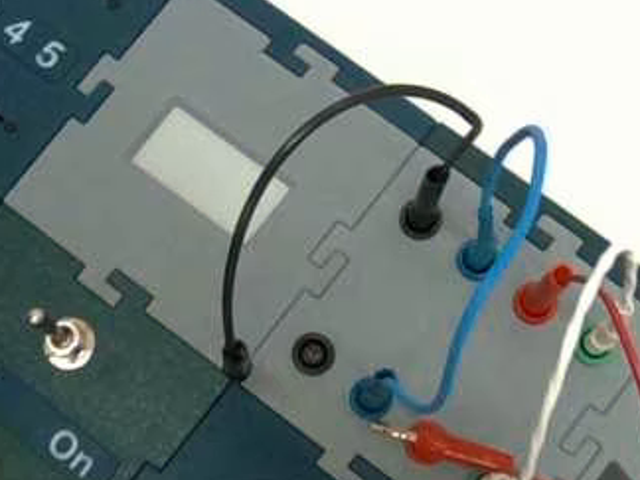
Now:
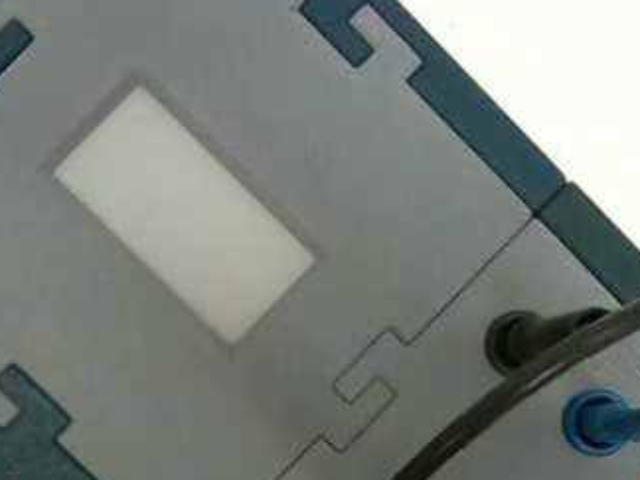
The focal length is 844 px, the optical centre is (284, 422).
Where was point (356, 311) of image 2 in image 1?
[317, 213]
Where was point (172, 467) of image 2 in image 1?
[216, 318]
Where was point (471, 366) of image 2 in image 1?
[393, 236]
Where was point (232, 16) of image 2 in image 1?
[225, 61]
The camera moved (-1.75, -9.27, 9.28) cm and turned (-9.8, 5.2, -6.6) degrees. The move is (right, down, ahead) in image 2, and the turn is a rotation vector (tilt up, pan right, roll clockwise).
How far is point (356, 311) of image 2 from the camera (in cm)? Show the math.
Same point in image 1: (317, 213)
Lens distortion: small
Without the rotation = (317, 213) rotated by (9.8, -5.2, 6.6) degrees = (274, 53)
Parallax in y = 53 - 311 = -258 px
Pixels from centre = 53 - 422 = -369 px
Depth = (focal length · move down - pixels from centre · move ahead) / parallax = (844 · (-9.27) - (-369) · 9.28) / (-258) = (-7823.88 - (-3424.32)) / (-258) = -4399.56 / (-258) = 17.1 cm
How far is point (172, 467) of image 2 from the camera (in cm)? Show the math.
Same point in image 1: (216, 318)
Lens distortion: small
Without the rotation = (216, 318) rotated by (9.8, -5.2, 6.6) degrees = (156, 153)
Parallax in y = 153 - 467 = -314 px
Pixels from centre = 153 - 422 = -269 px
Depth = (focal length · move down - pixels from centre · move ahead) / parallax = (844 · (-9.27) - (-269) · 9.28) / (-314) = (-7823.88 - (-2496.32)) / (-314) = -5327.56 / (-314) = 17.0 cm
